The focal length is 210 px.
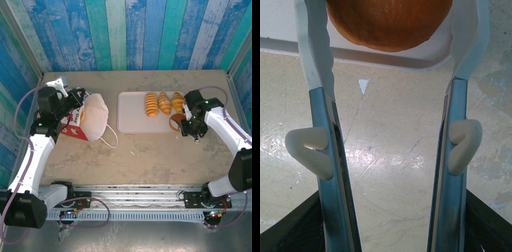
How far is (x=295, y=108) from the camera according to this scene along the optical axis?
0.191 metres

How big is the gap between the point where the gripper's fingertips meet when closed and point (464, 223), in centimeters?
3.4

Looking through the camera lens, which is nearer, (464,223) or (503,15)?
(464,223)

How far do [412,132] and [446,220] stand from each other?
12.9 centimetres

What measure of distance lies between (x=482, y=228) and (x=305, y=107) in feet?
0.559

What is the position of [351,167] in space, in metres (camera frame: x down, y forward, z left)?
(0.042, 0.210, 0.035)

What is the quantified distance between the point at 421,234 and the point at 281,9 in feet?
0.860

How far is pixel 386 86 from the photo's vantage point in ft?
0.603

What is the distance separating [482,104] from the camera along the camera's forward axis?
7.42 inches

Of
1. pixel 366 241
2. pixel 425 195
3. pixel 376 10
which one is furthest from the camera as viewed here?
pixel 366 241

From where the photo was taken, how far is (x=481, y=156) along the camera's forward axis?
0.673 ft

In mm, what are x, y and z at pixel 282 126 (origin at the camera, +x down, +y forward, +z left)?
(1, 197, 99)

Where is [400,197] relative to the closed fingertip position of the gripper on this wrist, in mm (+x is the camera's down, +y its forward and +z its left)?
(44, 125, -13)

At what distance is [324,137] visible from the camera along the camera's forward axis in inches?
3.18

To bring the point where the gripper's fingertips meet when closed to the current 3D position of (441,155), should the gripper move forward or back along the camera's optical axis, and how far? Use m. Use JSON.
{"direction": "back", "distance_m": 0.018}

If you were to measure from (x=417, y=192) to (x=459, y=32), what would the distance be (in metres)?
0.169

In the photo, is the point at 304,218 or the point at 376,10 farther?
the point at 376,10

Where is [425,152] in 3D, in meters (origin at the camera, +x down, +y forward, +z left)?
(0.026, 0.204, -0.039)

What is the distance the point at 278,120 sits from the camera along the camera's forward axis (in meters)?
0.195

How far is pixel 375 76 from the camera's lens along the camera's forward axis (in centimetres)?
18.1

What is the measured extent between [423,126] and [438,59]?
6.2 cm

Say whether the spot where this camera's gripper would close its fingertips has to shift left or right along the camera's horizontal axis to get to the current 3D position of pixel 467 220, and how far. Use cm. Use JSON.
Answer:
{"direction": "right", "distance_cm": 2.9}

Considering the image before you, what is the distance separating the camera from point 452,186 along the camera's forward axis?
73 millimetres

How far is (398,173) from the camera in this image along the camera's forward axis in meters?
0.211

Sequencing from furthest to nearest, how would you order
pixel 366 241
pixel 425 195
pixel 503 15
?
pixel 366 241
pixel 425 195
pixel 503 15

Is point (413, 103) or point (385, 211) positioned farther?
point (385, 211)

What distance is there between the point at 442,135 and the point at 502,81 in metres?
0.137
